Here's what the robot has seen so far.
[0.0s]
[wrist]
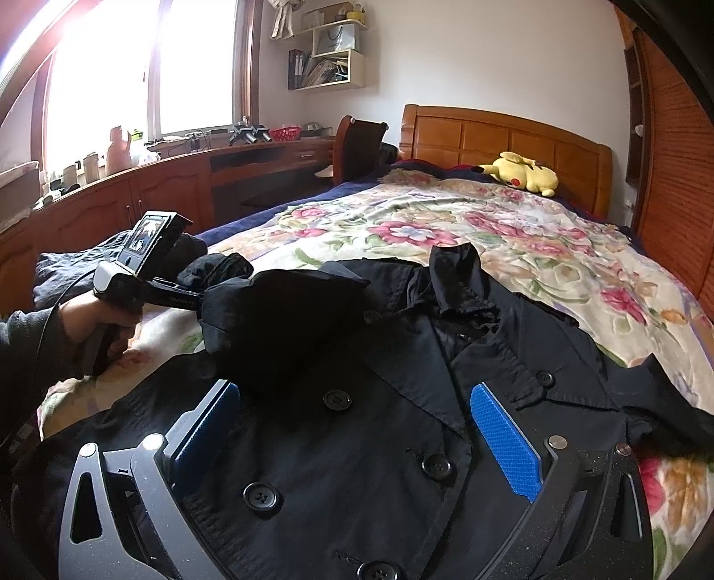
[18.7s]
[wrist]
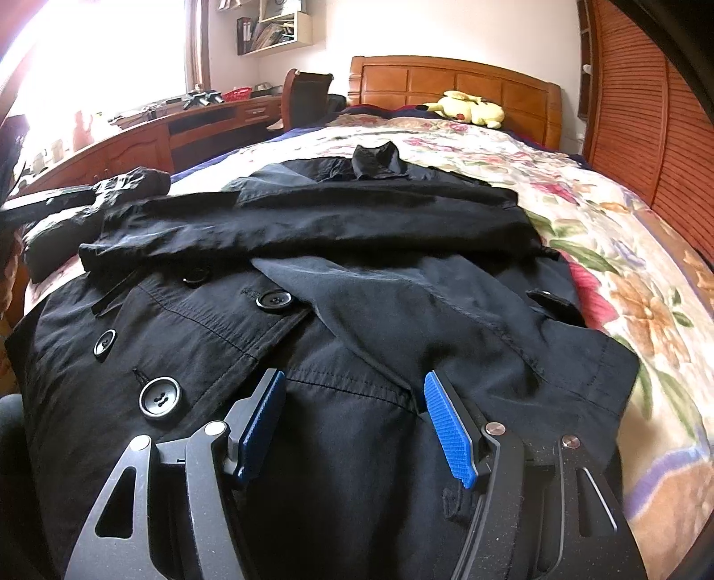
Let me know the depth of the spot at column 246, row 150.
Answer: 0.78 m
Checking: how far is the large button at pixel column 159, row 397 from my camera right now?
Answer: 0.10 m
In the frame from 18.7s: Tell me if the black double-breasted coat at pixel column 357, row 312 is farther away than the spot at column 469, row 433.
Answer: yes
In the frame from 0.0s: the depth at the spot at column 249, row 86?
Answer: 1.27 m
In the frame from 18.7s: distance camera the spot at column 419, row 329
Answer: 0.13 m
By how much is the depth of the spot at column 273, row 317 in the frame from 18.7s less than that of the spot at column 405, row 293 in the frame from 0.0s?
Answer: 0.21 m
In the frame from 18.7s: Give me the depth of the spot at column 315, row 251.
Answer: 0.20 m
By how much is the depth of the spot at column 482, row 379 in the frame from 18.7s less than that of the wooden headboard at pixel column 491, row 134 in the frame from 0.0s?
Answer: 1.15 m
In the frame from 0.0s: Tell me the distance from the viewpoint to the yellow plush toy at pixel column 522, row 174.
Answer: 1.12 m
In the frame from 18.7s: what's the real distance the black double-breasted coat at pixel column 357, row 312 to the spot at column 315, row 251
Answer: 0.08 m
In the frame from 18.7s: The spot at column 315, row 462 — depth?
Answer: 0.09 m
